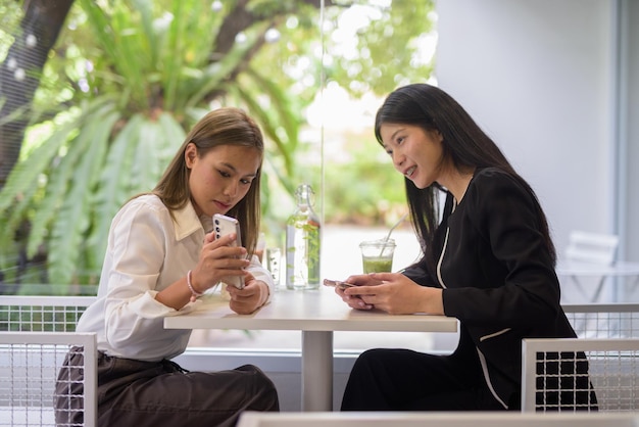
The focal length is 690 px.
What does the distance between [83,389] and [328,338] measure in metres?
0.60

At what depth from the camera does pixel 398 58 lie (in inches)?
122

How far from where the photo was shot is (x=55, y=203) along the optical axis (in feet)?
11.4

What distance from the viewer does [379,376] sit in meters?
1.89

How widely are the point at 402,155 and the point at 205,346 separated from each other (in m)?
1.47

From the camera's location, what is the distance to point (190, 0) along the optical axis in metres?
3.79

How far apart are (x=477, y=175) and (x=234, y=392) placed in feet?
2.55

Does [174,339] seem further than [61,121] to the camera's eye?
No

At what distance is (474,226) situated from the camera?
166 cm

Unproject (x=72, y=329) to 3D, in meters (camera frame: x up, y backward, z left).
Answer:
(-0.42, -2.50, 0.89)

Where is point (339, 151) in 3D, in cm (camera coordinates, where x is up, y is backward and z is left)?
(29, -324, -9)

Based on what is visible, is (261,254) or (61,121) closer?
(261,254)

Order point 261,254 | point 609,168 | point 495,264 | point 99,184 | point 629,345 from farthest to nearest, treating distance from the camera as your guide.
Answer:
point 99,184, point 609,168, point 261,254, point 495,264, point 629,345

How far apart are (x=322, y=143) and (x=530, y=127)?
2.95 ft

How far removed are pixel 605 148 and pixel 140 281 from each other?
2223 mm

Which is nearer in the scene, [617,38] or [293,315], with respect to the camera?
[293,315]

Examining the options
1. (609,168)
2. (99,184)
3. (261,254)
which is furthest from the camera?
(99,184)

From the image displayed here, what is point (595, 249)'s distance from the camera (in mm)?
3064

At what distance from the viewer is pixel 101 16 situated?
11.8 feet

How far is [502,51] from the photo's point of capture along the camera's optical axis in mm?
2945

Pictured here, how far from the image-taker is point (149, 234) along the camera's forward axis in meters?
1.66

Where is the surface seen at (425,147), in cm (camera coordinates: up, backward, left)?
(17, -183, -28)

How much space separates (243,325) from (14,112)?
2285 millimetres
